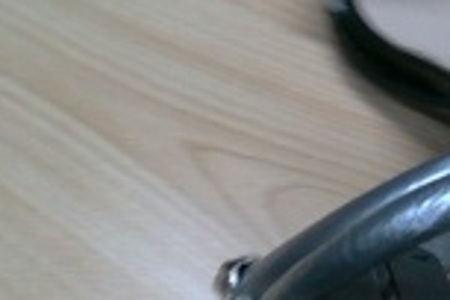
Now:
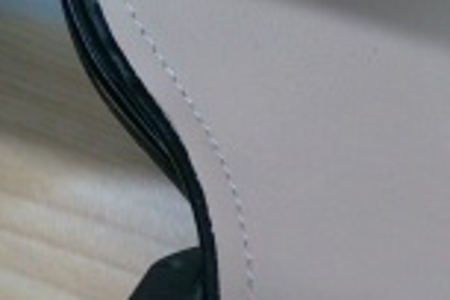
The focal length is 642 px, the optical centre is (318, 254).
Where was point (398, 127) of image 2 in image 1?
out of view
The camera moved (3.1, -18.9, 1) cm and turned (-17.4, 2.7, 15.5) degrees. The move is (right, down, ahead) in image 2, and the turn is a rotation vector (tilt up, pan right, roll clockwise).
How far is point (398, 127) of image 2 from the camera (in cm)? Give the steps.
Match in image 1: out of view, so can't triangulate
Depth ≈ 8.1 cm
